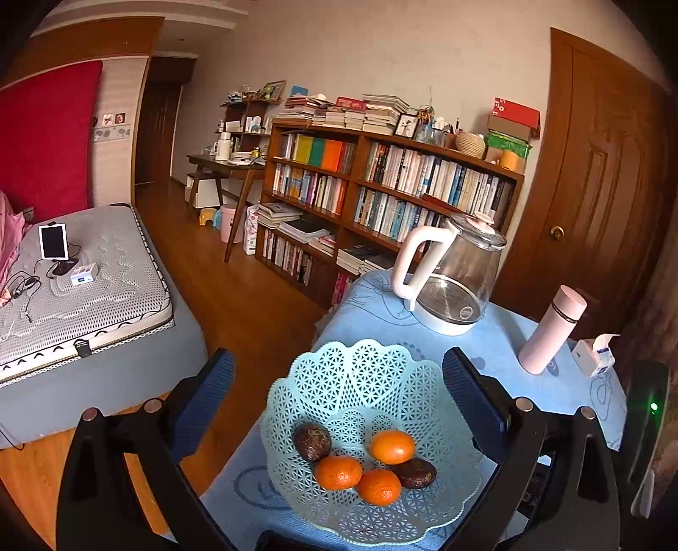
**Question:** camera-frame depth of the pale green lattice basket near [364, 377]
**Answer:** approx. 278 millimeters

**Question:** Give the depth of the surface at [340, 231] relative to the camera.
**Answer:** approx. 1494 millimeters

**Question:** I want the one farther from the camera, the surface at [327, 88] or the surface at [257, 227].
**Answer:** the surface at [257, 227]

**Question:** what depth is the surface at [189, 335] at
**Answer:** approx. 869 millimeters

